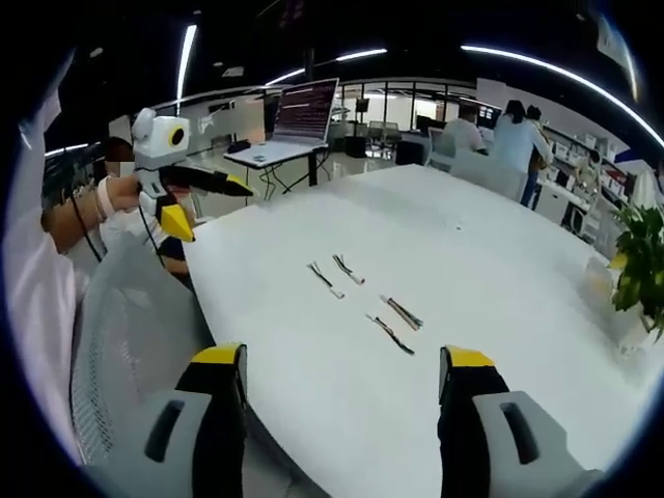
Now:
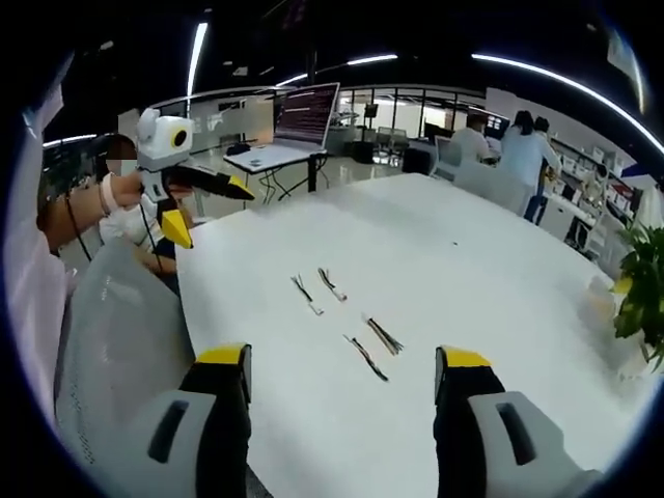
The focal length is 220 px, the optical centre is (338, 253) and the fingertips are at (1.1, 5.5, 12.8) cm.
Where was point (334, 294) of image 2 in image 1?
[352, 278]
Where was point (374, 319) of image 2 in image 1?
[393, 298]
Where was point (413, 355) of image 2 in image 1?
[431, 330]
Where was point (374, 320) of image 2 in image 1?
[393, 299]
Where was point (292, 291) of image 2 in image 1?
[309, 277]
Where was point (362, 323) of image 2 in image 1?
[382, 303]
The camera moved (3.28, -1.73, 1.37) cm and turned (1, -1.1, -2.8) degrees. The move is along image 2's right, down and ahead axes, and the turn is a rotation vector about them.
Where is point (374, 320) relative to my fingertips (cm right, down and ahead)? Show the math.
In image 1: (393, 299)
Lens distortion: small
Without the rotation = (393, 299) rotated by (-1, 1.1, 2.8) degrees = (395, 306)
Disparity in x = 395 - 374 = 21 px
Pixels from centre = 395 - 338 = 57 px
Depth = (focal length × move right - pixels from centre × move ahead) / disparity = (220 × 3.28 - 57 × 1.37) / 21 = (721.6 - 78.09) / 21 = 643.51 / 21 = 30.6 cm
Right of the camera ≈ 5.2 cm
Down from the camera ≈ 9.8 cm
From the fingertips = (right, down, depth) - fingertips = (5.2, 9.8, 30.6) - (1.1, 5.5, 12.8) = (4.1, 4.3, 17.8) cm
Between the fingers? no
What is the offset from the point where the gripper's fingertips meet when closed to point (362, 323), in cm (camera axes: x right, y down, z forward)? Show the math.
In image 1: (382, 303)
Lens distortion: small
Without the rotation = (382, 303) rotated by (-1, 1.1, 2.8) degrees = (384, 309)
Disparity in x = 384 - 362 = 22 px
Pixels from centre = 384 - 338 = 46 px
Depth = (focal length × move right - pixels from centre × move ahead) / disparity = (220 × 3.28 - 46 × 1.37) / 22 = (721.6 - 63.02) / 22 = 658.58 / 22 = 29.9 cm
Right of the camera ≈ 3.4 cm
Down from the camera ≈ 10.0 cm
From the fingertips = (right, down, depth) - fingertips = (3.4, 10.0, 29.9) - (1.1, 5.5, 12.8) = (2.3, 4.5, 17.1) cm
Between the fingers? no
